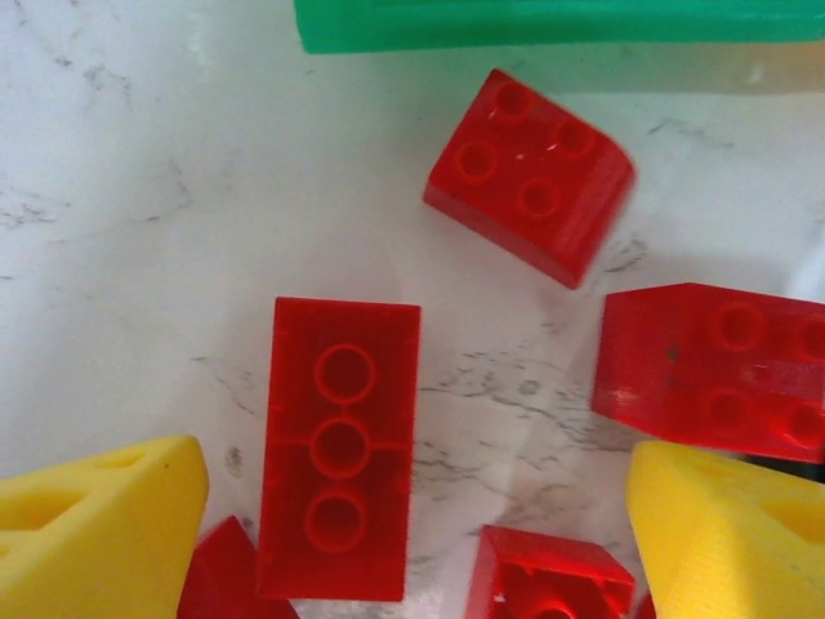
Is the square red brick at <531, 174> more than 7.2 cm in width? no
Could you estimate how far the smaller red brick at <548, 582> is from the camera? 0.111 m
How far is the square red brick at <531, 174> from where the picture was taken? 0.115 m
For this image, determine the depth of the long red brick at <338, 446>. 0.102 m
